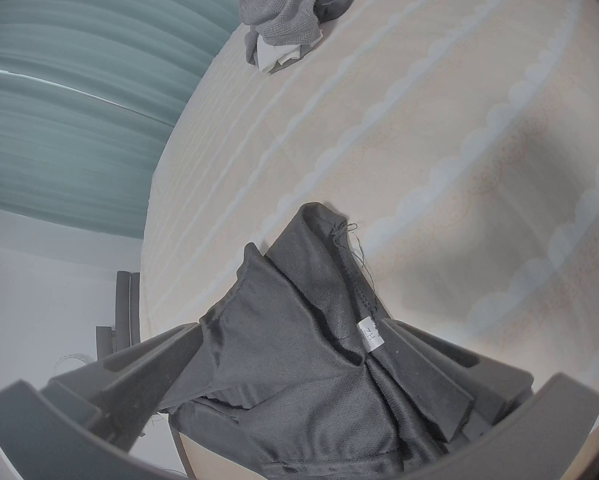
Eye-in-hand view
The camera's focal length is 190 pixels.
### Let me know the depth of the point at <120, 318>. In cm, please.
The depth is 144.6 cm.

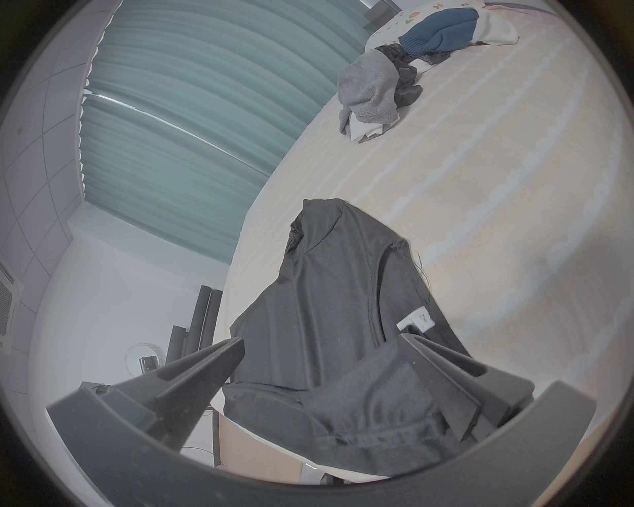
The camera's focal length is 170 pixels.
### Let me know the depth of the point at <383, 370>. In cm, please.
The depth is 13.9 cm.

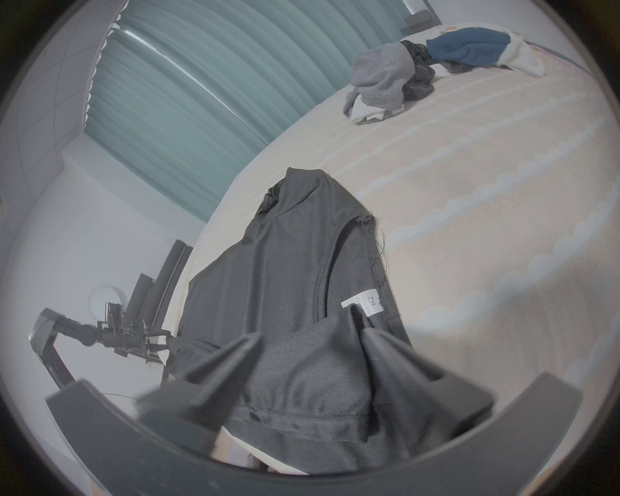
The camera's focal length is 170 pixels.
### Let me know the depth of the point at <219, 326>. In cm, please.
The depth is 25.5 cm.

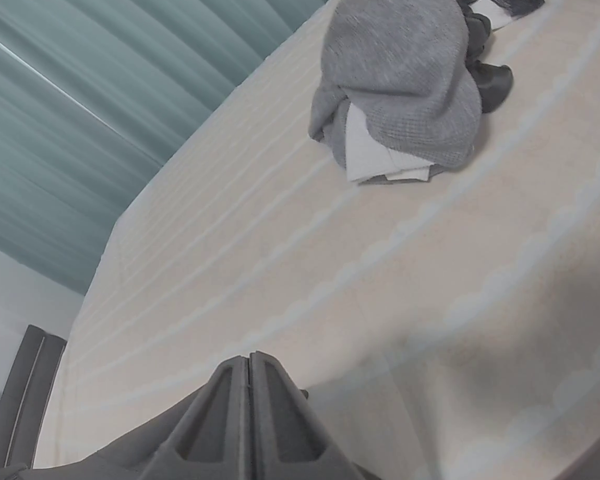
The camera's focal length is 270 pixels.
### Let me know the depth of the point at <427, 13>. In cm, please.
The depth is 17.4 cm.

